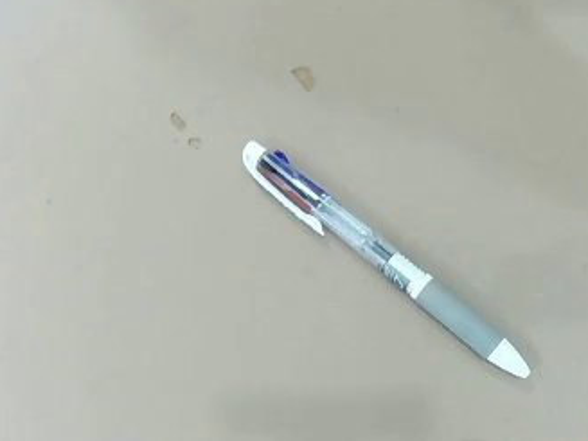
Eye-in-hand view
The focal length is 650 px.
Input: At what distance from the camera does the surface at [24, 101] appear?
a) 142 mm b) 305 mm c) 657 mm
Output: b) 305 mm
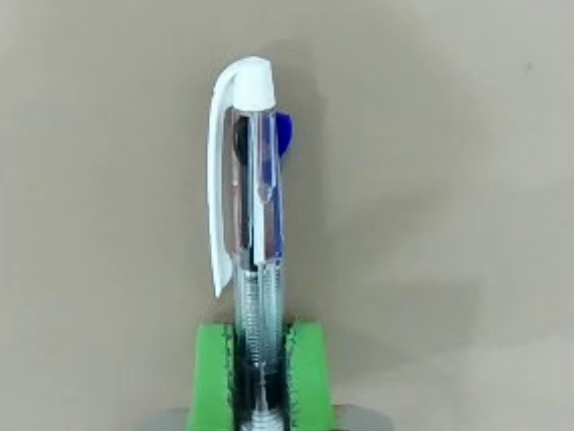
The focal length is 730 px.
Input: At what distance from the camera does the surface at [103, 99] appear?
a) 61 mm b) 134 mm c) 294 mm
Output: b) 134 mm
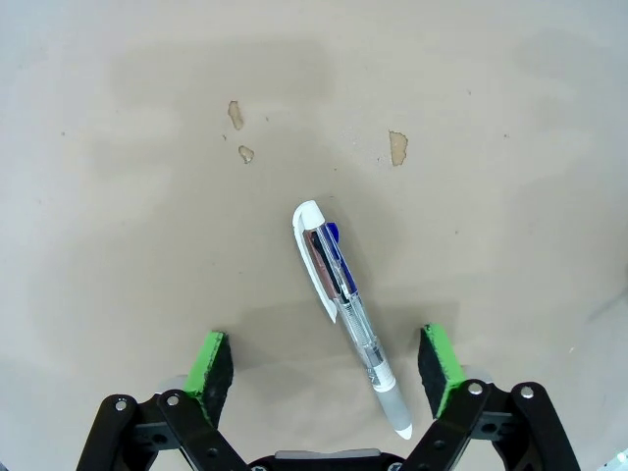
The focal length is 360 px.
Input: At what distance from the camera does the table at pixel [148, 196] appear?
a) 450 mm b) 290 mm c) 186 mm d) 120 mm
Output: d) 120 mm
